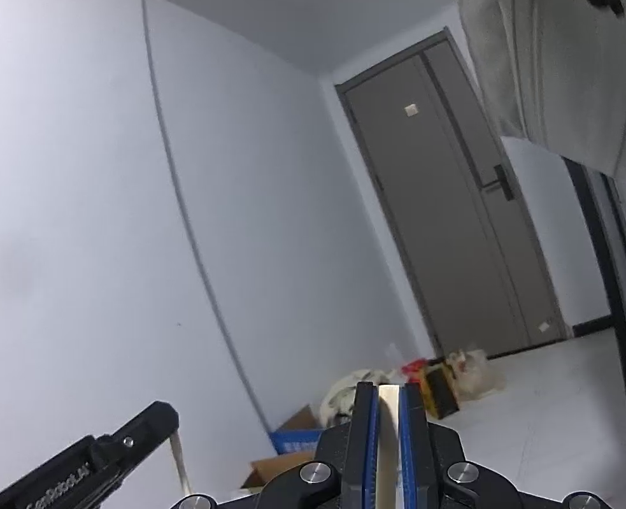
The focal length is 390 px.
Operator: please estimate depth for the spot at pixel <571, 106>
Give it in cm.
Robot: Depth: 15.2cm.
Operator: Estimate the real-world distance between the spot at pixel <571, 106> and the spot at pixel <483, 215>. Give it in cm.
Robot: approx 207.0cm
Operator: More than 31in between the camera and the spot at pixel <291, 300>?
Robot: yep
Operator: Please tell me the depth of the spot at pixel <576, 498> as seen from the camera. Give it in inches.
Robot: That's 2.1in.
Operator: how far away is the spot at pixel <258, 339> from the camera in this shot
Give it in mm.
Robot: It's roughly 1379mm from the lens.
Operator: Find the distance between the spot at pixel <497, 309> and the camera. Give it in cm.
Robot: 207.4cm, roughly.
